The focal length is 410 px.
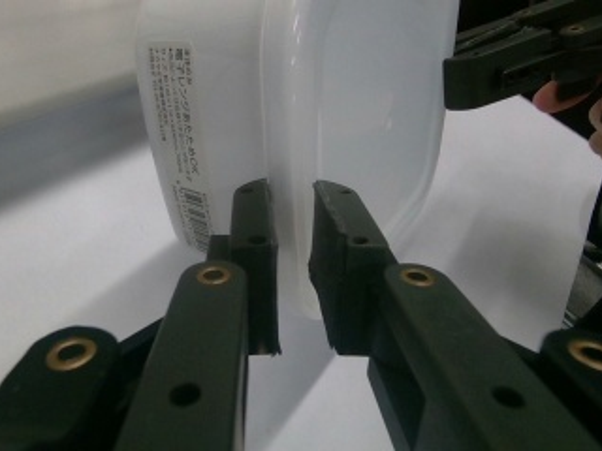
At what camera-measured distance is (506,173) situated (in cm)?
37.7

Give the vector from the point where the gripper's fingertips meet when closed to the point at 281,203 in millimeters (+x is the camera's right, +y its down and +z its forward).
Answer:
(-6, -8, 7)

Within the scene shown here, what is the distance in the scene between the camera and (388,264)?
84 mm

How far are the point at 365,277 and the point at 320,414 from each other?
0.408 feet

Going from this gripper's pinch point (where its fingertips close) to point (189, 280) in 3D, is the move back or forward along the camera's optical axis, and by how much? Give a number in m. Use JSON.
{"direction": "back", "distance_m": 0.039}

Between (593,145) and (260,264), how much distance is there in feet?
0.75

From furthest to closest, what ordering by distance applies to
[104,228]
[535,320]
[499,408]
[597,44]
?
1. [535,320]
2. [104,228]
3. [597,44]
4. [499,408]

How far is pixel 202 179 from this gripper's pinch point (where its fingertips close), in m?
0.05

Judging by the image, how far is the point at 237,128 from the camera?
4.84 inches

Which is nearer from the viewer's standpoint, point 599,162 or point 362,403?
point 362,403

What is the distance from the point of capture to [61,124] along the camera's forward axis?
0.22 meters

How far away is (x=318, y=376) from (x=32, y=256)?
14.2cm

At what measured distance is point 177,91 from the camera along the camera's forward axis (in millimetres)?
125

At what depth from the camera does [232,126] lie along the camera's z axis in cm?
12.3

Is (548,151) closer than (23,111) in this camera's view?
No

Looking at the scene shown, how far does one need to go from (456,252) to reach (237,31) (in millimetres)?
227

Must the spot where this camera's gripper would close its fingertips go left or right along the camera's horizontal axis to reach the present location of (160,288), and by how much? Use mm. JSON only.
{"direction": "left", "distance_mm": 66}

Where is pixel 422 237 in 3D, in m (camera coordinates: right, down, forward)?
(0.080, 0.008, 0.280)

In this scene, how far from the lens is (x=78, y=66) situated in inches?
9.01

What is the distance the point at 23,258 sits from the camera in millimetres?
169

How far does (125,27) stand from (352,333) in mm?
270

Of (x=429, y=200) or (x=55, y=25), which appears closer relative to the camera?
(x=55, y=25)

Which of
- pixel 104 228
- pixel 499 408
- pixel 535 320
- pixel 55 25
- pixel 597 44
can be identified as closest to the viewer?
pixel 499 408

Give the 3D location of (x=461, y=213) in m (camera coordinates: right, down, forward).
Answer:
(0.118, -0.009, 0.314)

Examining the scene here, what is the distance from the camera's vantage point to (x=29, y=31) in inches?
9.02

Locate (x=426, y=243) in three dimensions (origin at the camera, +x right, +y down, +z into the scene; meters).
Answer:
(0.082, 0.012, 0.278)

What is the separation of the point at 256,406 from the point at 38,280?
109 mm
